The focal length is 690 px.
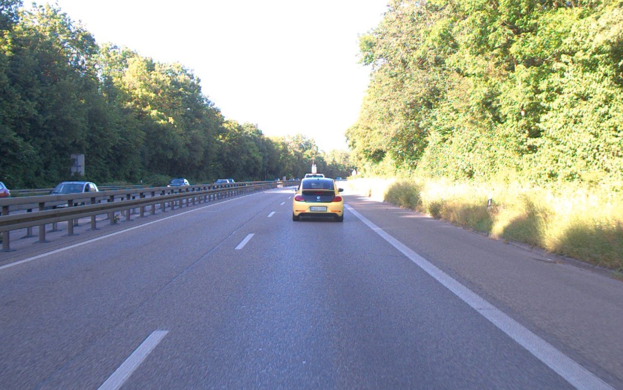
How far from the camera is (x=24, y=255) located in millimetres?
13343

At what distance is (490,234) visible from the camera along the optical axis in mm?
19739

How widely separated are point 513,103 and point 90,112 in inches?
2193

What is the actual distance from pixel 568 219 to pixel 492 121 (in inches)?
686

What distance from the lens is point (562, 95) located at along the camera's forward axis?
22.8 m

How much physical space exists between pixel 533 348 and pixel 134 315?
4202mm

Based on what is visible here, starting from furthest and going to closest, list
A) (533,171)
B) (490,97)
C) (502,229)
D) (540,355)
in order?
1. (490,97)
2. (533,171)
3. (502,229)
4. (540,355)

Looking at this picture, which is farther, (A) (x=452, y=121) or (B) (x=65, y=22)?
(B) (x=65, y=22)

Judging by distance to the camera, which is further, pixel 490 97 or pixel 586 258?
pixel 490 97

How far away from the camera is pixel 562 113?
23.1m

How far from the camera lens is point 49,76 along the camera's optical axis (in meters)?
66.0

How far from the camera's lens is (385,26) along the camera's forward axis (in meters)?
54.5

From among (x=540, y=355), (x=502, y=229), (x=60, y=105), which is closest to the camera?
(x=540, y=355)

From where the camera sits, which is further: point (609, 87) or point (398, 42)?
point (398, 42)

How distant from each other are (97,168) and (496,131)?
52.7 m

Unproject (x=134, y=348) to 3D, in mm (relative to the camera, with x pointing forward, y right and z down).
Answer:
(6312, -1600, 1320)

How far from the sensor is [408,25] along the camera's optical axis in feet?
171

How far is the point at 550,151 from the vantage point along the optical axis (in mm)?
24200

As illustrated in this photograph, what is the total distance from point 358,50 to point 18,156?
2860cm

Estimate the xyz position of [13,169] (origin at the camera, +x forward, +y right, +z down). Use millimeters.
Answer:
(52674, -22528, -1872)

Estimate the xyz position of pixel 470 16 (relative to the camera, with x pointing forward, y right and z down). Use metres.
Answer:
(26.44, 6.15, -6.56)

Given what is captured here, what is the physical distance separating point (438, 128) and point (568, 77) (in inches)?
797

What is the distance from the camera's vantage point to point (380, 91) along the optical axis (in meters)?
55.2
